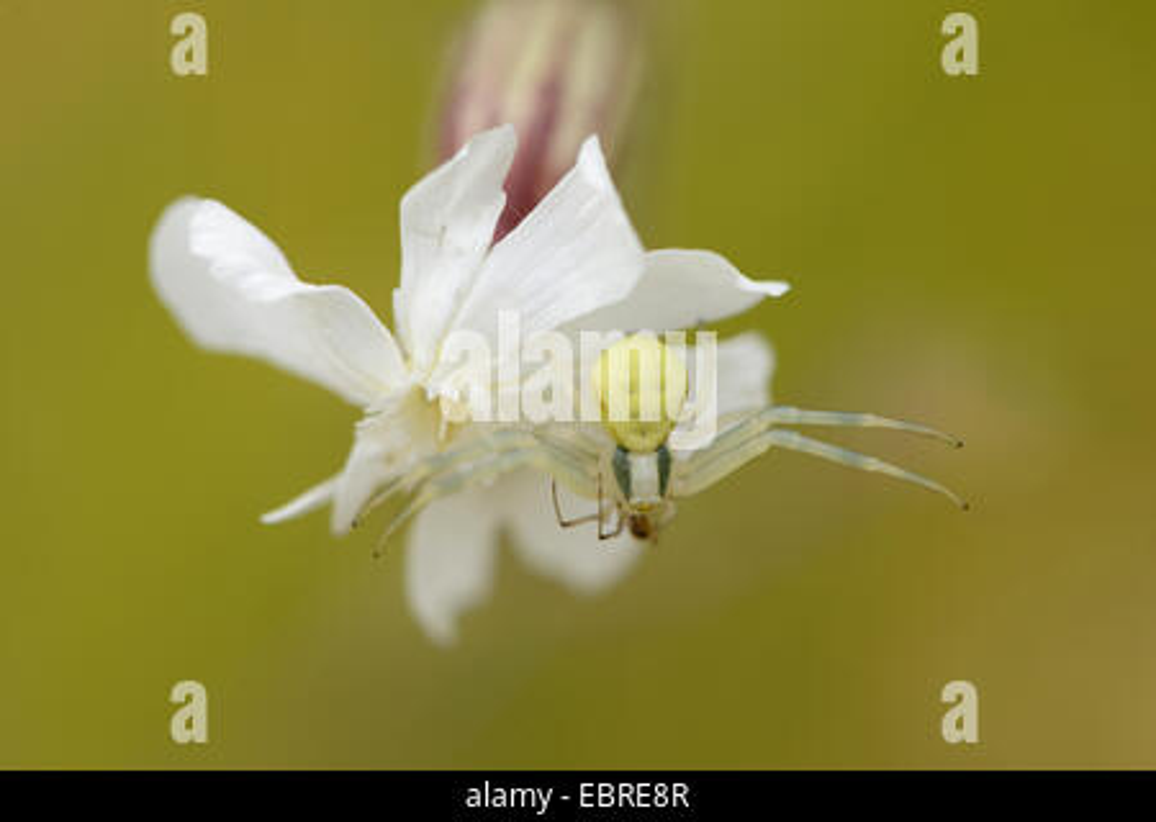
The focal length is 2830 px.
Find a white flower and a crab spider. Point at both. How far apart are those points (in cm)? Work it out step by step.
White flower: pixel (432, 306), depth ≈ 11.9 cm
Crab spider: pixel (640, 448), depth ≈ 11.9 cm
Difference across the image ≈ 1.1 cm
Depth difference = 11.9 - 11.9 = 0.0 cm
Total distance = √(difference across the image² + depth difference²) = √(1.1² + 0.0²) = 1.1 cm
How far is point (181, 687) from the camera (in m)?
0.16
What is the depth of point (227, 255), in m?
0.12
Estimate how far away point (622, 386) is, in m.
0.12
